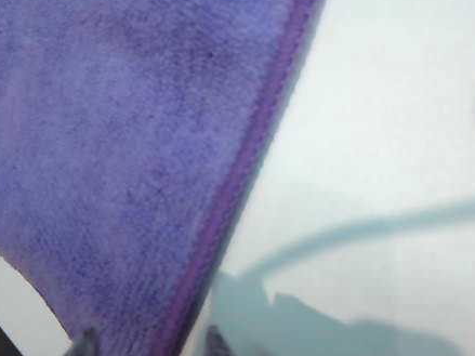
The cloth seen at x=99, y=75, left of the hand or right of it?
Left.
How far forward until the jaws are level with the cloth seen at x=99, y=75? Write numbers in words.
Seven centimetres.
